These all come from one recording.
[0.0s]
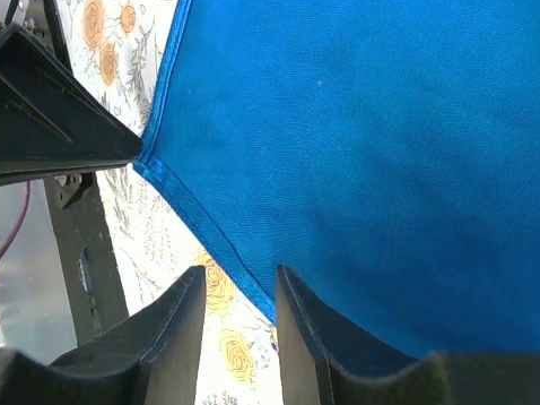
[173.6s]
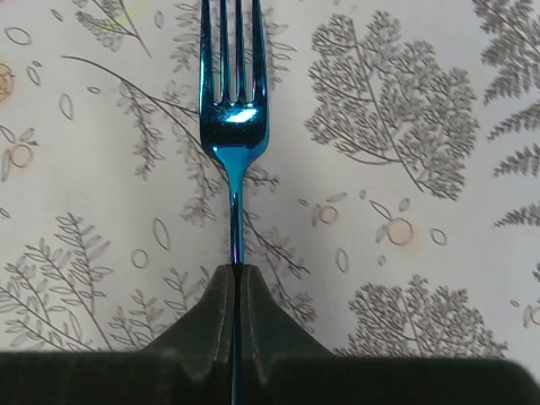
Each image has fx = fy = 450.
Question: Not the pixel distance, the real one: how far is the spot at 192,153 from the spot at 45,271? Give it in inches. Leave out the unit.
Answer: 2.6

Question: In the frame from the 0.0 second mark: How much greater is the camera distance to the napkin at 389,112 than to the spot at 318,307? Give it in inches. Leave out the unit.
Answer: 1.8

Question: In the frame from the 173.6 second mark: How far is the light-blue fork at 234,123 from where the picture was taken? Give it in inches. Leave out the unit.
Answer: 5.9

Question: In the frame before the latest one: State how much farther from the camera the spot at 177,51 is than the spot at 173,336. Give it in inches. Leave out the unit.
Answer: 5.9

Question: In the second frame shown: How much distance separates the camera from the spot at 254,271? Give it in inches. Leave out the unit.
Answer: 5.3

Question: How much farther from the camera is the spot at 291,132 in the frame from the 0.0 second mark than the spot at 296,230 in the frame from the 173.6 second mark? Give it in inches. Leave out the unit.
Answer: 1.0

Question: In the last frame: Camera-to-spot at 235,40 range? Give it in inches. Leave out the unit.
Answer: 6.1

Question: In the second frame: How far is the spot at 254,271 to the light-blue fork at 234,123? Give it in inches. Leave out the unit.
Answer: 2.0

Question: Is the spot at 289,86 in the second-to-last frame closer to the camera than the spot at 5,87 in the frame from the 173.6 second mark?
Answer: no

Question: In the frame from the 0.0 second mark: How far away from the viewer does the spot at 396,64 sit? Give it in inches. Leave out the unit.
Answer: 5.8

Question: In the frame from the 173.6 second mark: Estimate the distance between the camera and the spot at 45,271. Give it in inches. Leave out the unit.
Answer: 5.8

